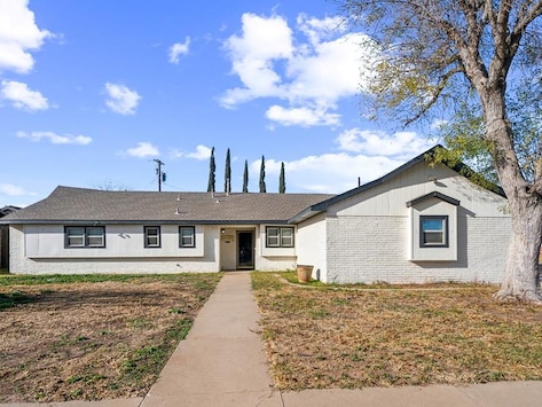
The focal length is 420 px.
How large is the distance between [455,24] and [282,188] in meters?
39.2

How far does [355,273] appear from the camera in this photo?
14.9 m

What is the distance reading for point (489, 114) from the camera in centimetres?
1098

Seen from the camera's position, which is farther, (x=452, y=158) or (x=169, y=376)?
(x=452, y=158)

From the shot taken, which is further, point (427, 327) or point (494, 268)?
point (494, 268)

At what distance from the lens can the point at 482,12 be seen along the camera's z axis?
10837mm

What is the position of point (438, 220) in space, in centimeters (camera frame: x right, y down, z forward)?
(593, 61, 1493)

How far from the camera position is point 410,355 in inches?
230

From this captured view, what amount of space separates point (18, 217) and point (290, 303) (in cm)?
1540

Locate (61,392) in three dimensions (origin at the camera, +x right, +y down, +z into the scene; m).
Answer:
(-2.26, 2.04, 4.55)

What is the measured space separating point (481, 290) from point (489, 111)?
18.5ft

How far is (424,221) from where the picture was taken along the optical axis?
14.9m

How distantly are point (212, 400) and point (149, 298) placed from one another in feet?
25.1

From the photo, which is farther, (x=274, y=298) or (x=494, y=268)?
(x=494, y=268)

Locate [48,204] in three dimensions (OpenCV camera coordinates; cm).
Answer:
(-1120, 6, 2125)

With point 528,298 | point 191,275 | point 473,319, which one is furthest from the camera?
point 191,275

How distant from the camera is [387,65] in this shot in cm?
1193

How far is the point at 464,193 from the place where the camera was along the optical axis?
15.4m

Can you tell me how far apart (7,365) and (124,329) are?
7.27 ft

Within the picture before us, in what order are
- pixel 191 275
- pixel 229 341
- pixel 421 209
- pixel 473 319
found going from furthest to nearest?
pixel 191 275 > pixel 421 209 > pixel 473 319 > pixel 229 341

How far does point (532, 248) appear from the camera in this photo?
34.8ft

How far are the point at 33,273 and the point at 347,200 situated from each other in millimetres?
15090

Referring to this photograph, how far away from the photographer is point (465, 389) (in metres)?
4.63
